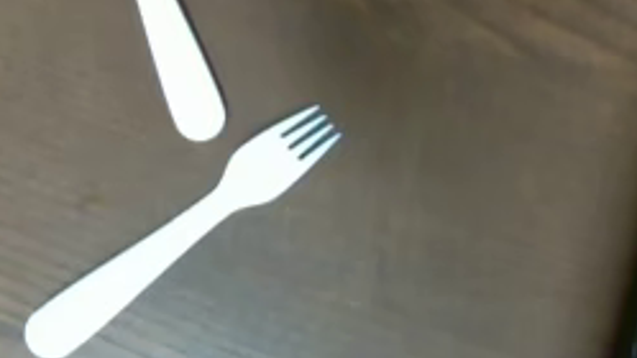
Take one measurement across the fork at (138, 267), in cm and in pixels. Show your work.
Actual size ≈ 16.1 cm
Opposite edges: (35, 351), (326, 118)
Apparent size = √((326 - 35)² + (351 - 118)²) = 373 px
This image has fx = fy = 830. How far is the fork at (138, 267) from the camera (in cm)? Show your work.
Distance from the camera = focal length × actual size / apparent size = 830 × 16.1 / 373 = 35.8 cm
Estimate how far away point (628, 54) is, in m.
0.386
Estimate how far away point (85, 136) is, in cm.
36.4
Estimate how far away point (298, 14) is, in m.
0.376
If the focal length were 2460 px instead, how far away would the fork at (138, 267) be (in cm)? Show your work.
Distance from the camera = focal length × actual size / apparent size = 2460 × 16.1 / 373 = 106.2 cm
